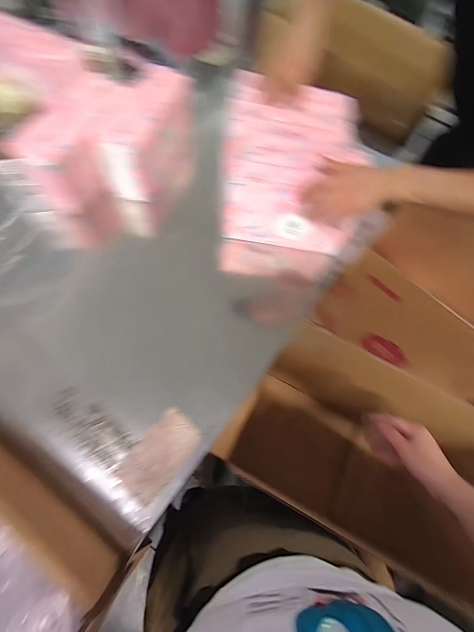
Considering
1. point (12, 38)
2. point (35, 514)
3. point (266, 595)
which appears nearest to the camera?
point (266, 595)

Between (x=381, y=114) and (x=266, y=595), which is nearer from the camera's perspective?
(x=266, y=595)

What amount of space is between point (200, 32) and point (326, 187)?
158.0cm

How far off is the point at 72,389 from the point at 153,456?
0.175 metres

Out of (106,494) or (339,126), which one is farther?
(339,126)

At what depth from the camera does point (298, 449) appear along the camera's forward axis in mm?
767

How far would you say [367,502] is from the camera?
2.143ft

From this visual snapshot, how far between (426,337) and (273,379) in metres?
0.388

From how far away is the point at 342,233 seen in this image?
1.856 feet

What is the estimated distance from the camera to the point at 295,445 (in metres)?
0.769

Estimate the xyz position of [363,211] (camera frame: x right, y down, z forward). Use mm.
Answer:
(224, -186, 498)

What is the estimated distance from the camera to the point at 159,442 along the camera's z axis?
447 millimetres

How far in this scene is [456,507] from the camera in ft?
1.168

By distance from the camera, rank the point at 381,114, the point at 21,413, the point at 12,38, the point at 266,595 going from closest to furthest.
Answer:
the point at 266,595 < the point at 21,413 < the point at 12,38 < the point at 381,114

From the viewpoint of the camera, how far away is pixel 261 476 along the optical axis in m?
0.742

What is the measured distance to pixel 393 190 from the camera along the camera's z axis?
45.2 centimetres

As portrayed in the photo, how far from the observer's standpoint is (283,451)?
0.764 m

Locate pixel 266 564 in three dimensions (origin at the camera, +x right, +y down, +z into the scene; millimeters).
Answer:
(32, 262, 295)

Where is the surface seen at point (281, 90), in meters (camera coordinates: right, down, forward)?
(0.095, -0.477, 0.591)

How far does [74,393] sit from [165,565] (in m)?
0.322

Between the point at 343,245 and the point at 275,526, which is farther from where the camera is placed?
the point at 343,245

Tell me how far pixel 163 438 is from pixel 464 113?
85.9cm

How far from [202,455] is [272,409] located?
1.220 ft
